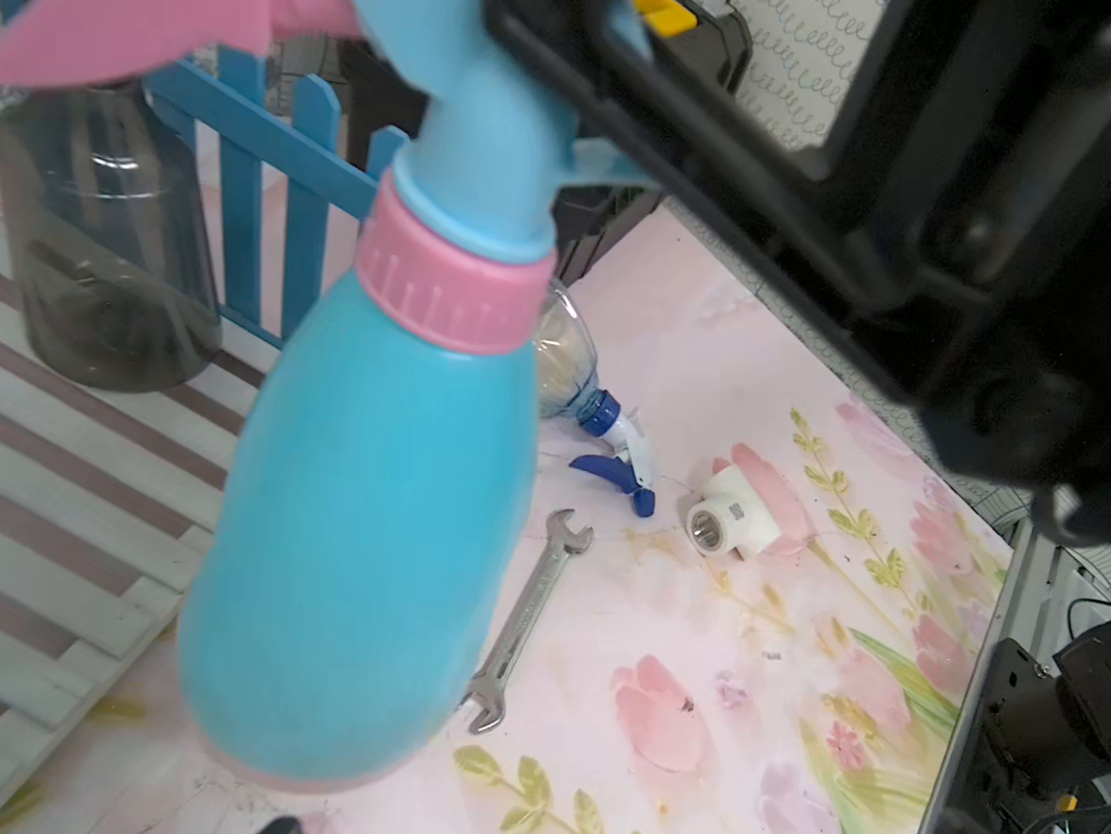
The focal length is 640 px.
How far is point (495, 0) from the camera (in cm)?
7.7
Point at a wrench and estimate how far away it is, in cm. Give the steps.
Position in the image: (569, 541)
Opposite edges: (472, 733), (569, 530)
Span in pixels = sqrt((569 - 472)^2 + (733 - 530)^2) = 225 px
Real span: about 13.4 cm
Depth = focal length * real span / span in pixels = 640 * 13.4 / 225 = 38.1 cm
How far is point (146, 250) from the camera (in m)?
0.28
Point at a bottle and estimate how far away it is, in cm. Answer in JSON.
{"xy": [92, 163], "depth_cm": 25.0}
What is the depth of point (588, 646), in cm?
38.1
